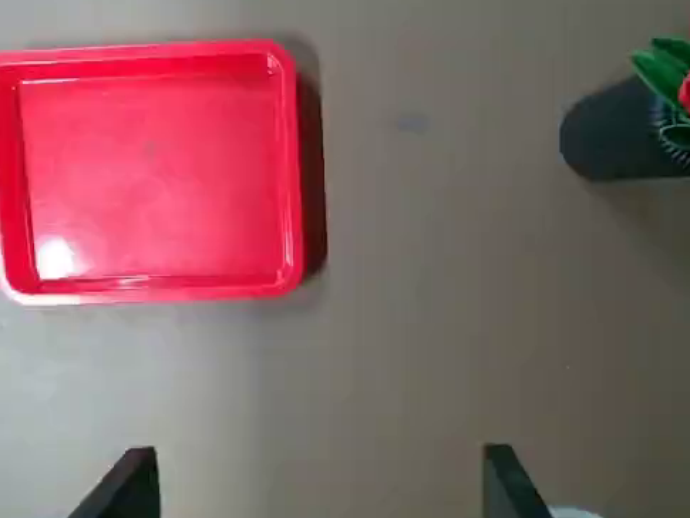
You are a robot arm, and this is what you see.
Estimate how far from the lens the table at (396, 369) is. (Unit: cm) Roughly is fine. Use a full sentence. Relative to the camera, the table at (396, 369) sits at a depth of 62cm.
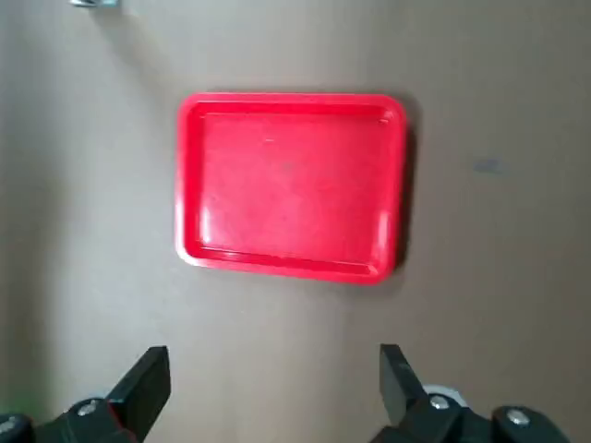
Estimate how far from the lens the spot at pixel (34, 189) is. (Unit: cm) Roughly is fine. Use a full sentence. Relative to the camera, the spot at pixel (34, 189) sits at a depth of 64cm.
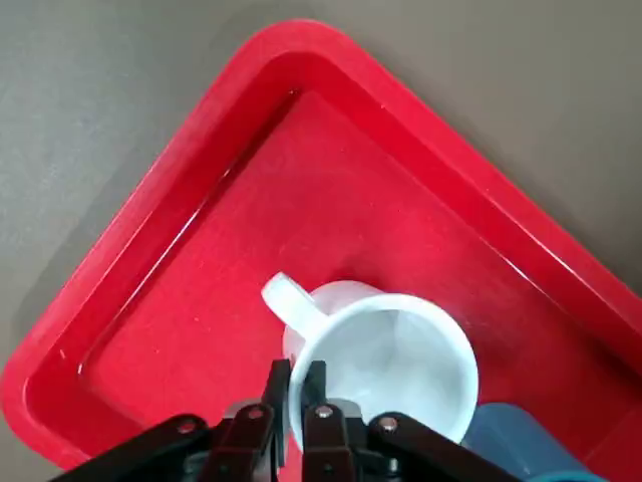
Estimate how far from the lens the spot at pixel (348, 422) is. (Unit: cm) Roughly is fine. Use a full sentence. Relative to the camera, the spot at pixel (348, 422) sits at a depth of 11cm.
